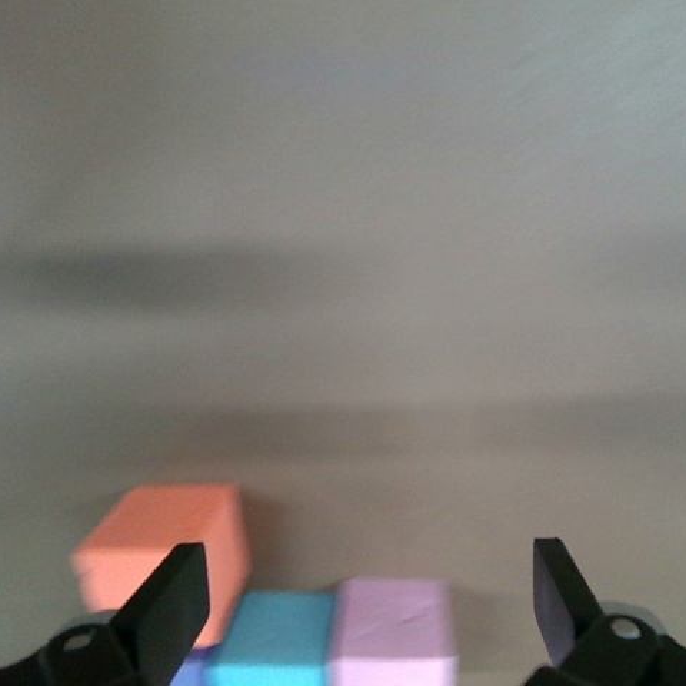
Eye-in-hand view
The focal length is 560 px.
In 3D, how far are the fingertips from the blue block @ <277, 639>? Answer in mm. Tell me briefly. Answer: 194 millimetres away.
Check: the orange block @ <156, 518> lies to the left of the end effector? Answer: Yes.
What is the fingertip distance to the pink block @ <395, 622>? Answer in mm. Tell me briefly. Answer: The fingertips are 174 millimetres from the pink block @ <395, 622>.
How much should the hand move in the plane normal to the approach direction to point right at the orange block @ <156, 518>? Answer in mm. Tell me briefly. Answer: Go 125 millimetres left and 49 millimetres down.
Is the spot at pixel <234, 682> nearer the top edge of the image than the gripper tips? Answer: No.
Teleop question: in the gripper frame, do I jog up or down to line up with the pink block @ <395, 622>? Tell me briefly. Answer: Shift down.
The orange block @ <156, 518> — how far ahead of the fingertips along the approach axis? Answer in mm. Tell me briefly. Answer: Estimated 130 millimetres.
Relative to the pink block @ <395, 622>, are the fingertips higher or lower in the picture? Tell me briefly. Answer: In the picture, the fingertips appear higher than the pink block @ <395, 622>.
